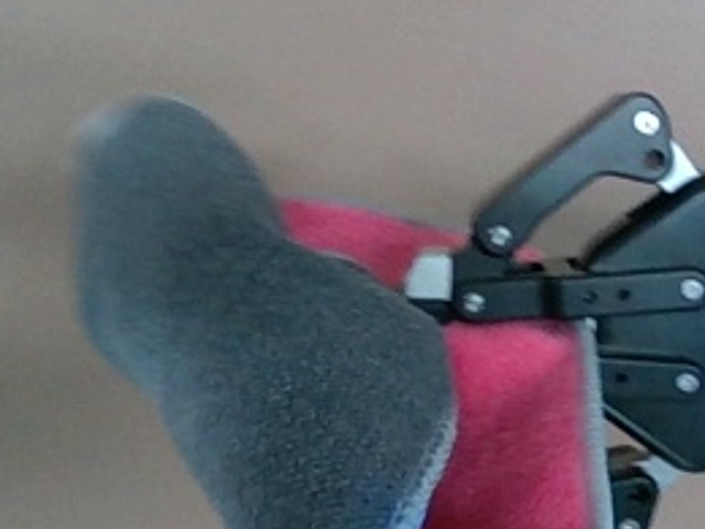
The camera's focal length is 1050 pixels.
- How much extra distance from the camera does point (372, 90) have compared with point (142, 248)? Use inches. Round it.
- My estimate is 14 inches.
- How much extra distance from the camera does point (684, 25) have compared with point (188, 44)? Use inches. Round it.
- My estimate is 3 inches.
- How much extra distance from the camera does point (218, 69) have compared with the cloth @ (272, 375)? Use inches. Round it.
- My estimate is 14 inches.
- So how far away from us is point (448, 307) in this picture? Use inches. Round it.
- I'd estimate 9 inches.
